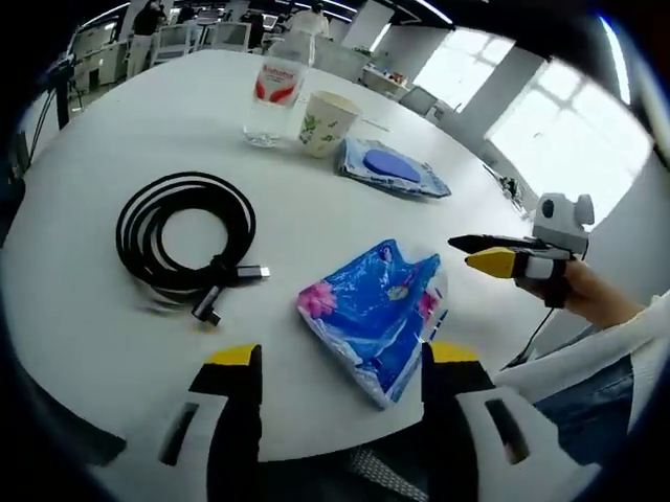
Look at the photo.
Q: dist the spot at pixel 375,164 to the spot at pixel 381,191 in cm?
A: Around 4.7 centimeters.
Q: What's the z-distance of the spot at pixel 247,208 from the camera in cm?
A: It's about 16.6 centimeters away.
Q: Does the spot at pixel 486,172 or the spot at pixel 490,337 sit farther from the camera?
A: The spot at pixel 486,172 is the farther one.
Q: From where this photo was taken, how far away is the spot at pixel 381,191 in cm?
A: Roughly 29.8 centimeters from the viewpoint.
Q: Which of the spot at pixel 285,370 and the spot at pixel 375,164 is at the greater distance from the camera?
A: Looks like the spot at pixel 375,164.
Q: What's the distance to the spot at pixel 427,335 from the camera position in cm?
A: It's 19.0 centimeters away.
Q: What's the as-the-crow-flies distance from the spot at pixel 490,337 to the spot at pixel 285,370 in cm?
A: 26.7 centimeters
